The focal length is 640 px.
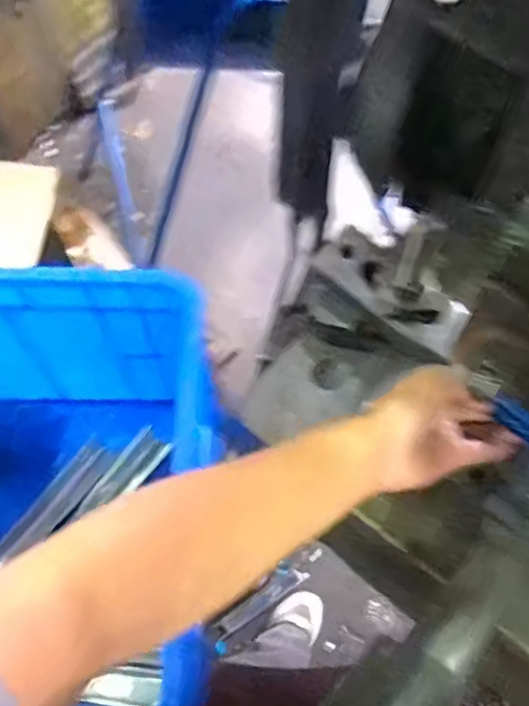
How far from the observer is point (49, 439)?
2.205ft

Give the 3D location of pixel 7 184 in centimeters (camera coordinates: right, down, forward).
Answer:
(-36.3, -22.3, 98.5)

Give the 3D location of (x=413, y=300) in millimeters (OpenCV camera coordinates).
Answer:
(112, -33, 494)

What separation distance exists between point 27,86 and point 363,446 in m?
1.507

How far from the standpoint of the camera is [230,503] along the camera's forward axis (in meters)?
0.336

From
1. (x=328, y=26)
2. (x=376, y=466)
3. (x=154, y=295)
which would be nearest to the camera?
(x=376, y=466)

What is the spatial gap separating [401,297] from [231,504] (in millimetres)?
235

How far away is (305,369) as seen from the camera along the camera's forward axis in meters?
0.541

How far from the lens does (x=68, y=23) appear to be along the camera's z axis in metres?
1.605

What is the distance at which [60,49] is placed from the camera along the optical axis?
1.621m

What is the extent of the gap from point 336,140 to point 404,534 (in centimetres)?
37.7

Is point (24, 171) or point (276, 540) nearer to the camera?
point (276, 540)

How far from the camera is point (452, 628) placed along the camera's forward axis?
373mm

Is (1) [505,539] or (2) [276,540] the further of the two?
(1) [505,539]

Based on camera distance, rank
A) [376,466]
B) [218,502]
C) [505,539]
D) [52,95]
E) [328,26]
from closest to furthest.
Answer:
[218,502] → [376,466] → [505,539] → [328,26] → [52,95]

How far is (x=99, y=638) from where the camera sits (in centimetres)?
28.5

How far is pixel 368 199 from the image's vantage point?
665 mm

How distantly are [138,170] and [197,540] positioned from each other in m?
1.608

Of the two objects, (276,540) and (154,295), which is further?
(154,295)

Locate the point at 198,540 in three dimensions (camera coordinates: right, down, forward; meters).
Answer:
(-0.035, 0.100, 0.323)

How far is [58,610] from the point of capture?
27.5 cm

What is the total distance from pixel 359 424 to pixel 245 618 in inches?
34.83

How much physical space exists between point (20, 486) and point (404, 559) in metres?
0.397
